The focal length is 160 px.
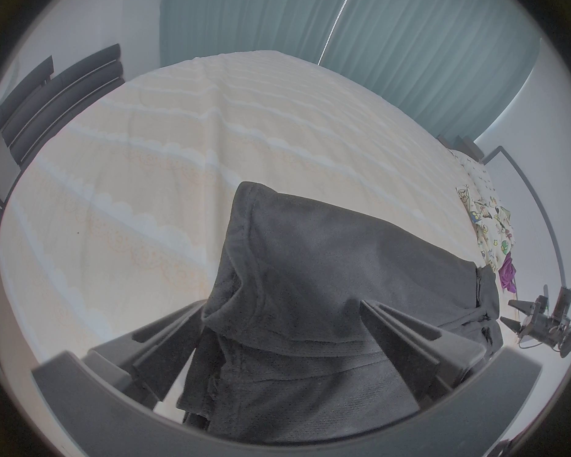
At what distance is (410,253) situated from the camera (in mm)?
140

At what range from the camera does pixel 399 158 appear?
267mm

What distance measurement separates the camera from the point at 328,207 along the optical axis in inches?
5.26

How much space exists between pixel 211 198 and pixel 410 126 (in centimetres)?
91.9

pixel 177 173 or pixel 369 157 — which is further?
pixel 369 157

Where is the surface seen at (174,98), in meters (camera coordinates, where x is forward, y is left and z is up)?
(0.175, 0.177, 0.207)

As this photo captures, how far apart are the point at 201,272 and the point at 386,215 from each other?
193mm

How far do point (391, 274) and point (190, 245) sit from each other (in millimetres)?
165

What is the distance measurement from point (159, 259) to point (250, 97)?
0.274m

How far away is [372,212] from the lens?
0.163 metres

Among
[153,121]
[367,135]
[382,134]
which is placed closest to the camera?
[153,121]

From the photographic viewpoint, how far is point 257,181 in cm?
13.7

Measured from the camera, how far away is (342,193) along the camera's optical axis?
16.1cm

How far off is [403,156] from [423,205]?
0.145 metres

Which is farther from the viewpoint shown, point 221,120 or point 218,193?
point 221,120

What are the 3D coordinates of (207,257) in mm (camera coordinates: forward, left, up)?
(97, 51, -19)

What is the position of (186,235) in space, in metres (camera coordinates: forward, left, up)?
(0.099, 0.068, -0.005)

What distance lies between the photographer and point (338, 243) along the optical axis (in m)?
0.121

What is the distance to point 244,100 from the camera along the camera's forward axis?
0.206 m

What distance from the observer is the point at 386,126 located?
349 millimetres

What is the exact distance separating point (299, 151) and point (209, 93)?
186 millimetres

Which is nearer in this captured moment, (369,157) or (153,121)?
(153,121)

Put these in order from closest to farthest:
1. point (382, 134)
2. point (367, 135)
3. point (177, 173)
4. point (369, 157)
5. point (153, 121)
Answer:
point (177, 173), point (153, 121), point (369, 157), point (367, 135), point (382, 134)
